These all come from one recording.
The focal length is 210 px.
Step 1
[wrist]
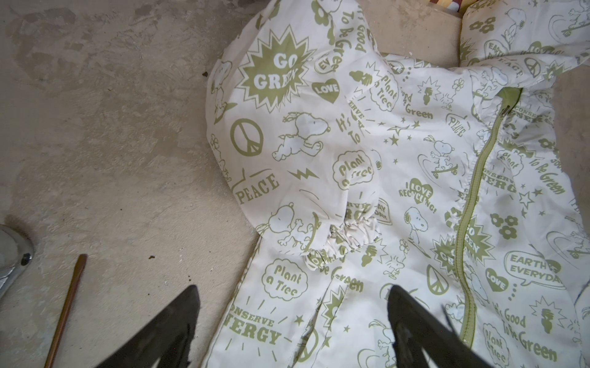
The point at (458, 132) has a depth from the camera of 29.2 cm.
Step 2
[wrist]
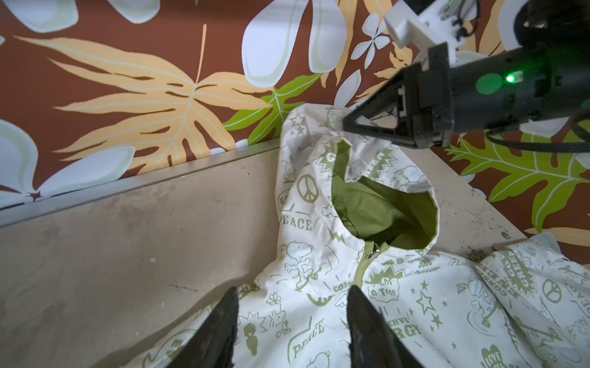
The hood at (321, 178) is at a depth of 22.9 cm.
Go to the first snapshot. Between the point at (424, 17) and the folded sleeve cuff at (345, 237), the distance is 37.0 cm.
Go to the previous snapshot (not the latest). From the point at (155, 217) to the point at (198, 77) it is 14.5 cm.
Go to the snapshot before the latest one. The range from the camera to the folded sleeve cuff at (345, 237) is 20.0 cm.
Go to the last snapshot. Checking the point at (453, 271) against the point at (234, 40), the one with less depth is the point at (234, 40).
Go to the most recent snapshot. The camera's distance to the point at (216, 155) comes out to 35.3 cm.
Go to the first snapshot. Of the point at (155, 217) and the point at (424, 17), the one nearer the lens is the point at (155, 217).
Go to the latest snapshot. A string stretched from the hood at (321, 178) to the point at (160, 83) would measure 21.1 cm.
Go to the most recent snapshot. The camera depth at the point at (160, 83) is 23.7 cm.
